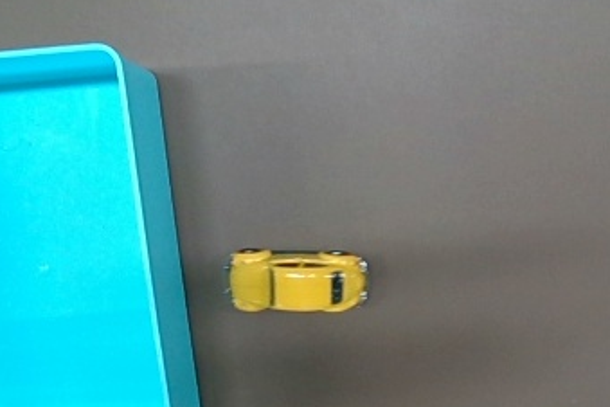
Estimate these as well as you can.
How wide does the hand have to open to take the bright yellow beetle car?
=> ~4.6 centimetres
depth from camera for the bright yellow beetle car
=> ~53.0 centimetres
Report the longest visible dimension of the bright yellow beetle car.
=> ~10.7 centimetres
